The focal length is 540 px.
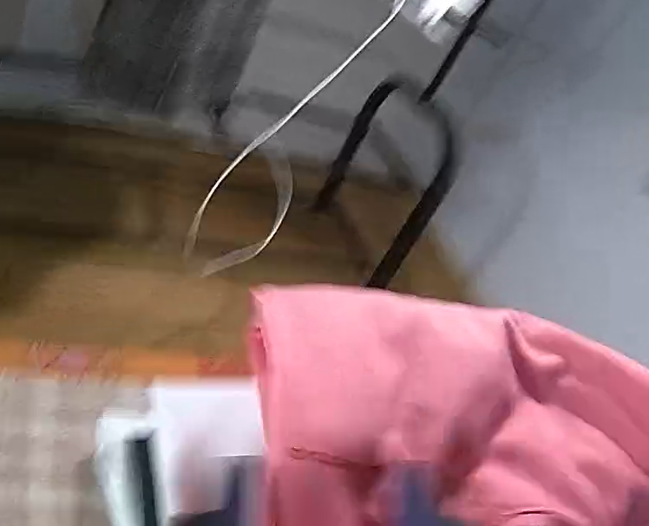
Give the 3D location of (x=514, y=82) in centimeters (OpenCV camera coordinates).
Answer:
(47.5, -47.1, 124.9)

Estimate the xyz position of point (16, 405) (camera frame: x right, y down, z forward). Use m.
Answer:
(-0.160, 0.068, 0.236)

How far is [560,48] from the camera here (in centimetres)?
111.5

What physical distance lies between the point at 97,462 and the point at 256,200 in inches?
38.11

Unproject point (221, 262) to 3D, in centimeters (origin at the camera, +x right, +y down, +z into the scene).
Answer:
(-18.6, -0.4, 95.8)

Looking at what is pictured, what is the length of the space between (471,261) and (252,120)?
63.1 centimetres

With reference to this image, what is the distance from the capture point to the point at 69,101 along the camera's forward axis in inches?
28.10

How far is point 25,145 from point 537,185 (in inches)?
43.02

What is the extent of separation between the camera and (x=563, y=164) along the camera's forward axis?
3.541 feet

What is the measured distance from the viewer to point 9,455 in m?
0.214

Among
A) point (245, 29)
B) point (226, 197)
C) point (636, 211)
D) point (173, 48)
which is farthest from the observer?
point (226, 197)

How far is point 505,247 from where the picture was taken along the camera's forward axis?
47.24 inches

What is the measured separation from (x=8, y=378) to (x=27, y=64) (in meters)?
0.719

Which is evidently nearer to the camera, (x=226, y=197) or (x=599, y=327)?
(x=599, y=327)

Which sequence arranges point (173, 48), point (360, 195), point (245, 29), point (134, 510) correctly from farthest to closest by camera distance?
point (360, 195)
point (245, 29)
point (173, 48)
point (134, 510)

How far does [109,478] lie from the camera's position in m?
0.207

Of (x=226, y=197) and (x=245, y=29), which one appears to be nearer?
(x=245, y=29)

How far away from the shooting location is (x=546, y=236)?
1098 mm

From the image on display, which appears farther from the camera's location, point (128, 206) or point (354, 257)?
point (354, 257)

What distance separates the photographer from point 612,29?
975 mm

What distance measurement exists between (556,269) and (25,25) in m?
1.247

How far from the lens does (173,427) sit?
207mm

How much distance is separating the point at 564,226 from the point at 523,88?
39.1cm
